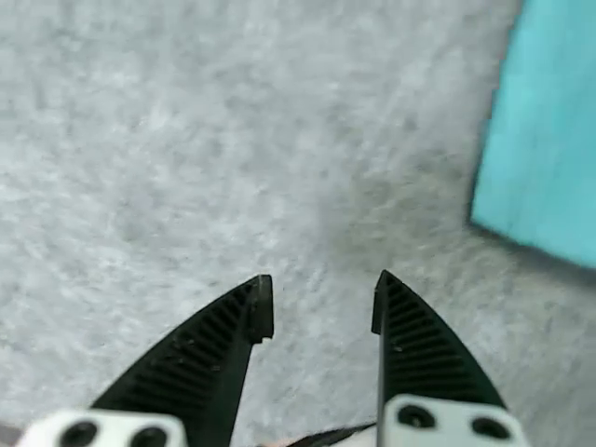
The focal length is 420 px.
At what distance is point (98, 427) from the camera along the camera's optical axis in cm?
7.2

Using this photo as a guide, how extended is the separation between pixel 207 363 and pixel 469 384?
55mm

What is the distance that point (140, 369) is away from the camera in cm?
8.9

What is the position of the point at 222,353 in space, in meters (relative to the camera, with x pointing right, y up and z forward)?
(-0.015, -0.030, 0.095)

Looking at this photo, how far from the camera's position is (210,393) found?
0.085 m

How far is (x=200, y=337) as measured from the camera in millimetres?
99

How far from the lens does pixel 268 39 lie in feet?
0.539

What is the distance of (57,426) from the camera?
0.071m

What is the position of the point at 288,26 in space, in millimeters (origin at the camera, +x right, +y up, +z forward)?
(0, 73, 162)

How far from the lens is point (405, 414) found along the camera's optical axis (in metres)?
0.077

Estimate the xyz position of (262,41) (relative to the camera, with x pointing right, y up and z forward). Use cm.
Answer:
(-1.0, 6.8, 16.5)

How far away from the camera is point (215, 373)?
9.1 centimetres

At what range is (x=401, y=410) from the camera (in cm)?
7.6
